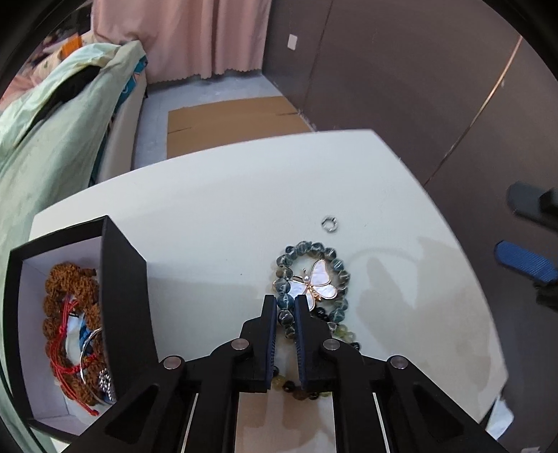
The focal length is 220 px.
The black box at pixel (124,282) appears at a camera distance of 93 millimetres.
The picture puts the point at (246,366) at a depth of 66 millimetres.
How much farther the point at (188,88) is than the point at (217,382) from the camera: 1104 millimetres.
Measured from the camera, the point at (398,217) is 184 millimetres away.
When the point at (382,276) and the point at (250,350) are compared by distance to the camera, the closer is the point at (250,350).
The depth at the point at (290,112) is 1064 millimetres.
